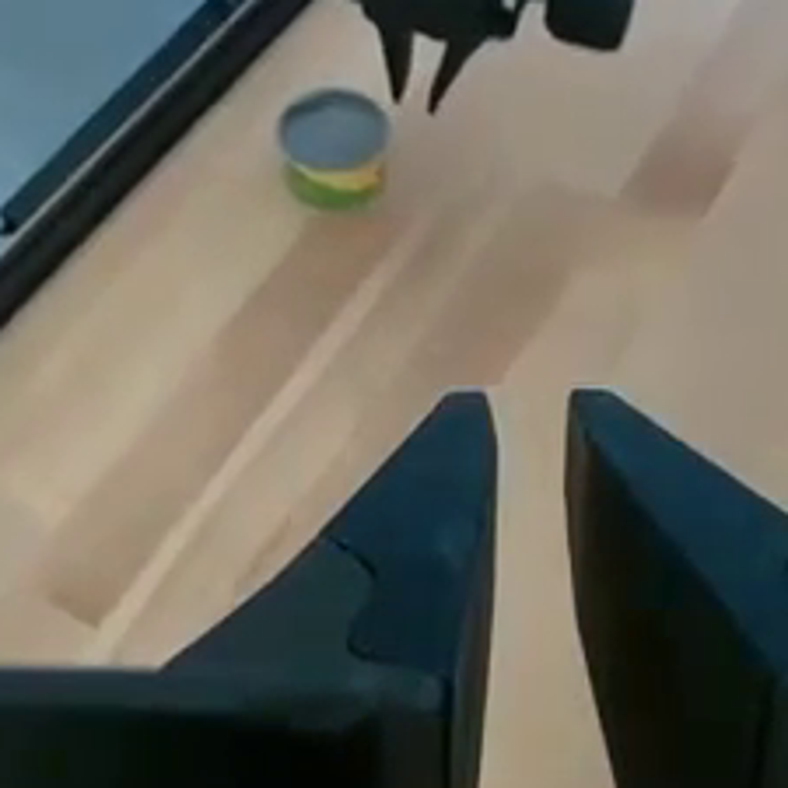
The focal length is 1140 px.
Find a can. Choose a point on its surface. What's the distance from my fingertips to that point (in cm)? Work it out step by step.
Where the fingertips would meet: pixel (517, 441), depth: about 11.0 cm
Can: pixel (337, 120), depth: about 65.4 cm
Ahead = object depth - fingertip depth = 65.4 - 11.0 = 54.4 cm
Right of the fingertips: about -5.3 cm
Down from the fingertips: about -8.9 cm
Straight-line distance = sqrt(ahead^2 + right^2 + down^2) = sqrt(54.4^2 + (-5.3)^2 + (-8.9)^2) = 55.4 cm
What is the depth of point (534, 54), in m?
0.73
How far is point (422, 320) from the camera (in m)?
0.61
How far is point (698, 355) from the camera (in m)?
0.60
